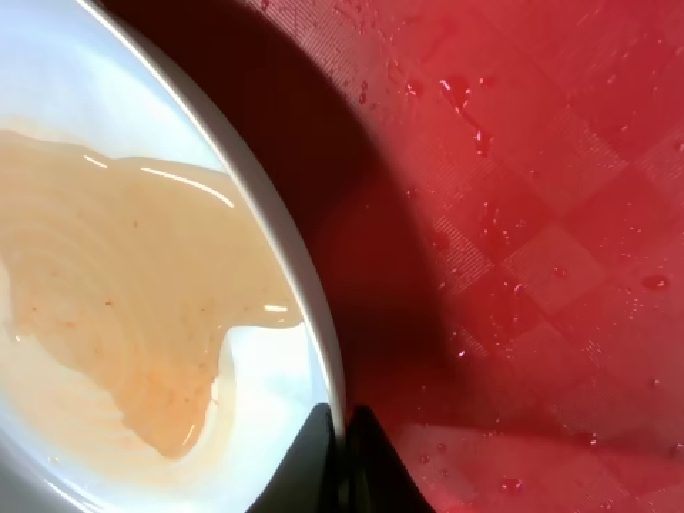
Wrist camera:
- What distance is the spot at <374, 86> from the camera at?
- 8 cm
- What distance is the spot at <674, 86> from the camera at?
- 6 cm
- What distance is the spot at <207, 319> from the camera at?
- 10 cm
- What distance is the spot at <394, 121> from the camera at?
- 8 cm
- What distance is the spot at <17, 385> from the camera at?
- 14 cm
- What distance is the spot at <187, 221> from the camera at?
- 10 cm
